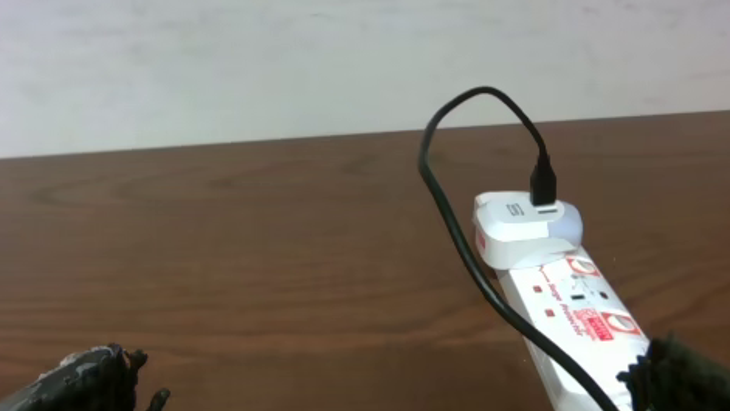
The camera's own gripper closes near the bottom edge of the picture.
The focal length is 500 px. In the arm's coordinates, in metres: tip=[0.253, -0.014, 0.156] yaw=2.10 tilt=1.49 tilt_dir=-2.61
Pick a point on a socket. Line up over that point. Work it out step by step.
Socket: at (575, 326)
Where the gripper would land: below the picture
Error right in the picture ≈ 0.106 m
Error up in the picture ≈ 0.153 m
Picture right, in the arm's axes = (cos(yaw), sin(yaw)) = (cos(2.10), sin(2.10)) = (-0.505, 0.863)
Picture up, in the arm's axes = (-sin(yaw), cos(yaw)) = (-0.863, -0.505)
Move = error right * picture right + error up * picture up = 0.106 * (-0.505, 0.863) + 0.153 * (-0.863, -0.505) = (-0.186, 0.014) m
New position = tip + move = (0.253, -0.014) + (-0.186, 0.014) = (0.067, 0.000) m
Length of the move = sqrt((-0.186)^2 + 0.014^2) = 0.187 m
Already lined up (within 0.02 m)? 0.187 >= 0.02, so no
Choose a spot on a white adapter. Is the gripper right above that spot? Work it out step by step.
White adapter: at (523, 224)
Where the gripper would land: below the picture
Error right in the picture ≈ 0.091 m
Error up in the picture ≈ 0.221 m
Picture right, in the arm's axes = (cos(yaw), sin(yaw)) = (cos(2.10), sin(2.10)) = (-0.505, 0.863)
Picture up, in the arm's axes = (-sin(yaw), cos(yaw)) = (-0.863, -0.505)
Move = error right * picture right + error up * picture up = 0.091 * (-0.505, 0.863) + 0.221 * (-0.863, -0.505) = (-0.237, -0.033) m
New position = tip + move = (0.253, -0.014) + (-0.237, -0.033) = (0.016, -0.047) m
Length of the move = sqrt((-0.237)^2 + (-0.033)^2) = 0.239 m
Lined up (within 0.02 m)? 0.239 >= 0.02, so no
